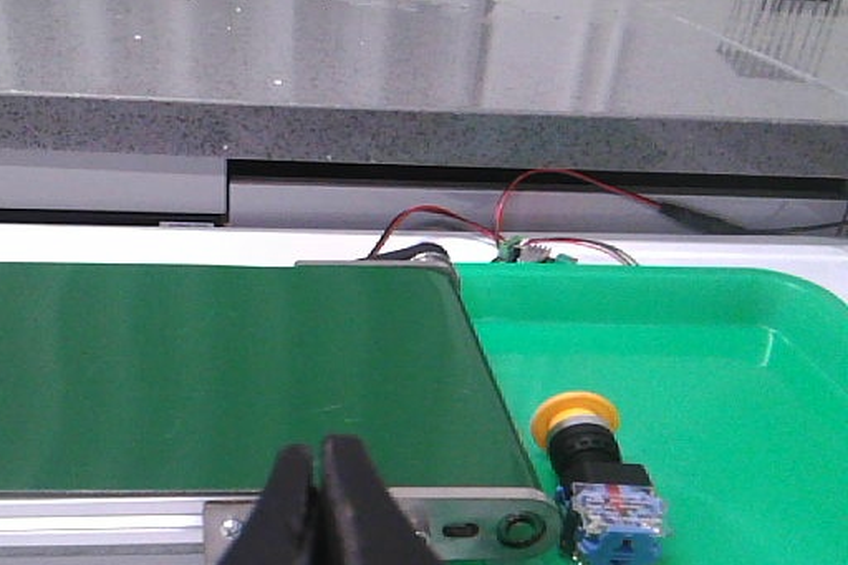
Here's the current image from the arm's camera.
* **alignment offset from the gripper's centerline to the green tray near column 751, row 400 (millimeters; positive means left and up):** (-218, -132)
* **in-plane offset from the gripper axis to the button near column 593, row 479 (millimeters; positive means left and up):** (-105, -113)
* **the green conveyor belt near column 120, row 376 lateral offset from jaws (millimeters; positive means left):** +76
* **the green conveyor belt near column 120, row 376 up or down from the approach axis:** down
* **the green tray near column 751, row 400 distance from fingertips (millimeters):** 376
